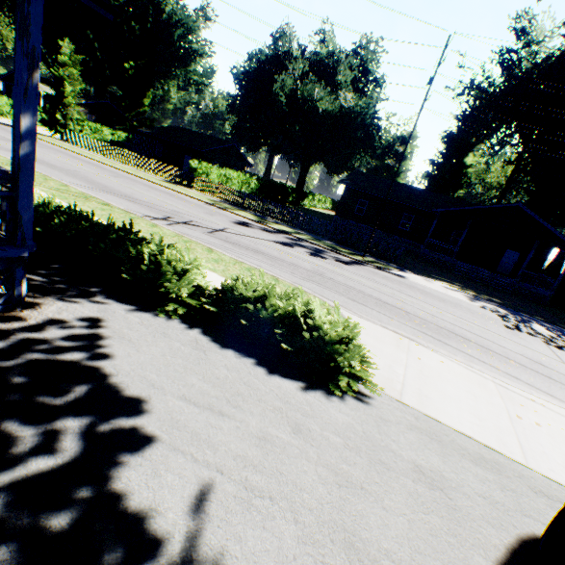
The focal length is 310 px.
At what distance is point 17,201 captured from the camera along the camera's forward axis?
4381 mm

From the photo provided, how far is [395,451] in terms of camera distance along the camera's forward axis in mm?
4452

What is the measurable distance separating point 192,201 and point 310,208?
32.4m

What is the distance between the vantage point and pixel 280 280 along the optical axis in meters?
9.95

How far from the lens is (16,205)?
4405mm

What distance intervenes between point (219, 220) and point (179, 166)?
2944 centimetres

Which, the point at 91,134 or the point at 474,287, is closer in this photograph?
the point at 474,287

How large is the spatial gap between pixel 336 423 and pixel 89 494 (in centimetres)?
314

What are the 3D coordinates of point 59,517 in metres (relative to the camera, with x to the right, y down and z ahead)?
(-1.87, 1.96, 2.62)

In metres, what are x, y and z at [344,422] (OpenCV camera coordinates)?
(0.95, 2.14, 4.73)

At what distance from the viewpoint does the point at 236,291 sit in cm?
630

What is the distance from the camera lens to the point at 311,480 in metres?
3.62

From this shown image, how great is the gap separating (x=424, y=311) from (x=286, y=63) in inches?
1497

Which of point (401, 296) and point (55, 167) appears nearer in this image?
point (401, 296)

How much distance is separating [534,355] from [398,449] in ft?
31.3

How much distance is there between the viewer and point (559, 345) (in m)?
13.3

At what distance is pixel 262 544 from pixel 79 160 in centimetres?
2750

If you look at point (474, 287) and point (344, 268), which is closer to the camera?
point (344, 268)

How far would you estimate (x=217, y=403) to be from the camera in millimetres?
4322

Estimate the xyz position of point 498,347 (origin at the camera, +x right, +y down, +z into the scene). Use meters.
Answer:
(7.30, 2.21, 10.37)

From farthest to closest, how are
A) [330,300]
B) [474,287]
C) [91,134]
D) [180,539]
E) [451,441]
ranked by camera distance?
[91,134]
[474,287]
[330,300]
[451,441]
[180,539]

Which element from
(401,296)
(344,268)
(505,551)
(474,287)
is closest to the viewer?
(505,551)

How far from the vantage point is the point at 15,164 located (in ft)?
13.9
